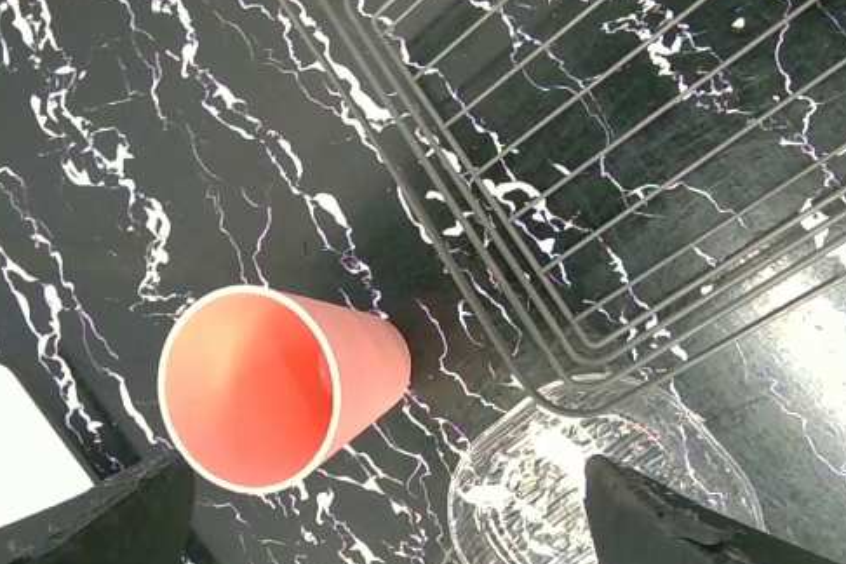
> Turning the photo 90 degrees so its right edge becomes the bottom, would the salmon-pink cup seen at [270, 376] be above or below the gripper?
Above.
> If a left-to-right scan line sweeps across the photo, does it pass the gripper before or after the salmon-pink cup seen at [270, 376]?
After.
